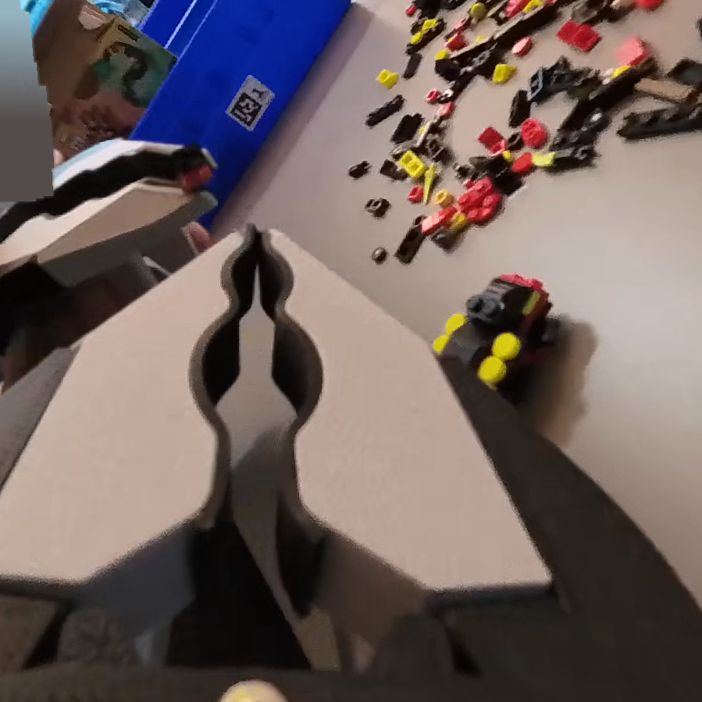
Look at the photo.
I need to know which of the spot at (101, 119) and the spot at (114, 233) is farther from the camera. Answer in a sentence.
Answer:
In this photo, of the spot at (101, 119) and the spot at (114, 233), the more distant one is the spot at (101, 119).
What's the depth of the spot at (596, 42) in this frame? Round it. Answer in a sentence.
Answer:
The spot at (596, 42) lies at roughly 26 cm from the camera.
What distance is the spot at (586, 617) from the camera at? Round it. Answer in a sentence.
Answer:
The distance between the lens and the spot at (586, 617) is 7 cm.
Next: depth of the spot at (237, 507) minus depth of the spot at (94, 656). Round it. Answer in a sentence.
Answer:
Measured from the camera, the spot at (237, 507) sits behind the spot at (94, 656) by 25 cm.
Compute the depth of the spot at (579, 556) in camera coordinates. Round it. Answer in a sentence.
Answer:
By my estimate, the spot at (579, 556) is 7 cm from the camera.
